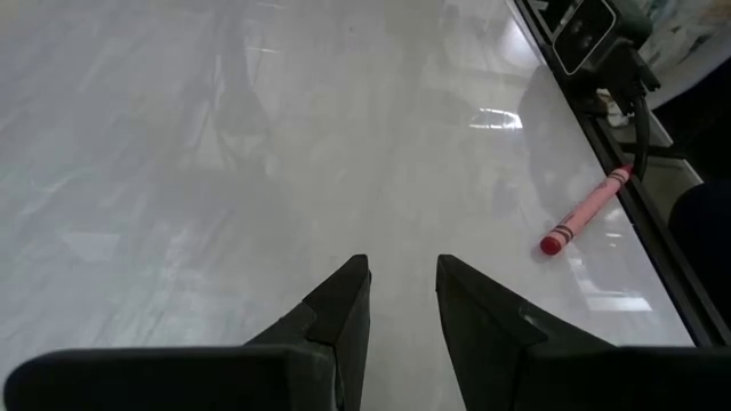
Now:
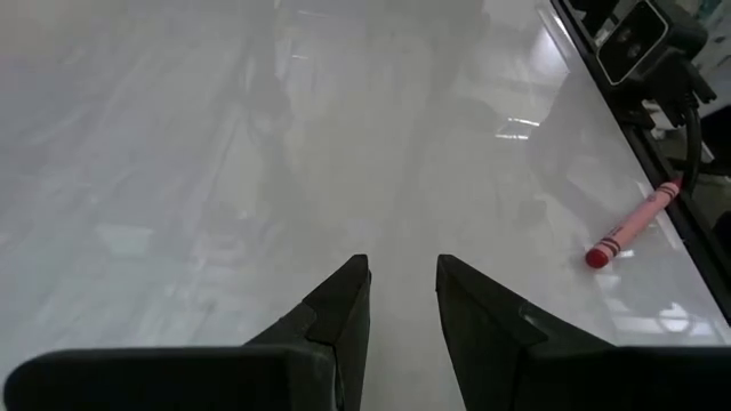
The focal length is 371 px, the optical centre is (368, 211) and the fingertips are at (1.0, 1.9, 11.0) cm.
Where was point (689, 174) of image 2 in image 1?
[639, 161]
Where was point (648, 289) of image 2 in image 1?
[600, 272]
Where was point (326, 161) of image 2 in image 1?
[300, 157]
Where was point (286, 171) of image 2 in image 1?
[259, 169]
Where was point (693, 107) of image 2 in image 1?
[641, 96]
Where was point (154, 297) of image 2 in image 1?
[126, 302]
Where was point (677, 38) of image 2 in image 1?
[625, 28]
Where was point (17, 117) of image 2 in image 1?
out of view
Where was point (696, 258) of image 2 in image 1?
[644, 241]
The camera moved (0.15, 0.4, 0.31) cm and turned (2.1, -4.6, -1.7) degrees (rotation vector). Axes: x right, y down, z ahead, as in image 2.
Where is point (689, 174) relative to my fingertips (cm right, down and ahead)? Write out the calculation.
Match in image 1: (639, 161)
Lens distortion: small
Without the rotation = (639, 161) rotated by (-2.1, 4.6, 1.7) degrees = (688, 181)
Parallax in y = 181 - 174 = 7 px, too small to triangulate
Depth ≈ 20.8 cm
Right of the camera ≈ 18.2 cm
Down from the camera ≈ -2.1 cm
From the fingertips = (right, down, depth) - fingertips = (18.2, -2.1, 20.8) - (1.0, 1.9, 11.0) = (17.2, -4.0, 9.8) cm
Between the fingers? no
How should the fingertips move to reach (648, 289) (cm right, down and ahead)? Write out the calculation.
Match in image 1: (600, 272)
Lens distortion: small
Without the rotation = (600, 272) rotated by (-2.1, 4.6, 1.7) degrees = (643, 298)
Parallax in y = 298 - 289 = 9 px, too small to triangulate
Depth ≈ 16.7 cm
Right of the camera ≈ 12.8 cm
Down from the camera ≈ 3.6 cm
From the fingertips = (right, down, depth) - fingertips = (12.8, 3.6, 16.7) - (1.0, 1.9, 11.0) = (11.8, 1.7, 5.7) cm
Between the fingers? no
